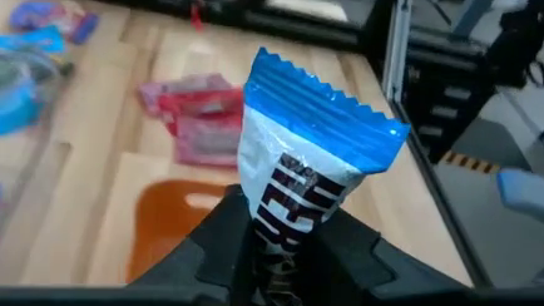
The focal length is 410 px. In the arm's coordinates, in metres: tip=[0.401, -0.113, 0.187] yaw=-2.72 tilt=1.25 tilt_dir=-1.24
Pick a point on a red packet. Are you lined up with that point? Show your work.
Red packet: at (196, 83)
Where the gripper would land if lowered vertically: (271, 202)
Offset right in the picture ≈ -0.011 m
Offset up in the picture ≈ 0.330 m
Picture right, in the arm's axes = (cos(yaw), sin(yaw)) = (cos(-2.72), sin(-2.72)) = (-0.912, -0.409)
Picture up, in the arm's axes = (-sin(yaw), cos(yaw)) = (0.409, -0.912)
Move = offset right × picture right + offset up × picture up = -0.011 × (-0.912, -0.409) + 0.330 × (0.409, -0.912) = (0.145, -0.296) m
New position = tip + move = (0.401, -0.113) + (0.145, -0.296) = (0.546, -0.409) m
Length of the move = √(0.145² + (-0.296)²) = 0.330 m
Lined up (within 0.02 m)? 0.330 ≥ 0.02, so no
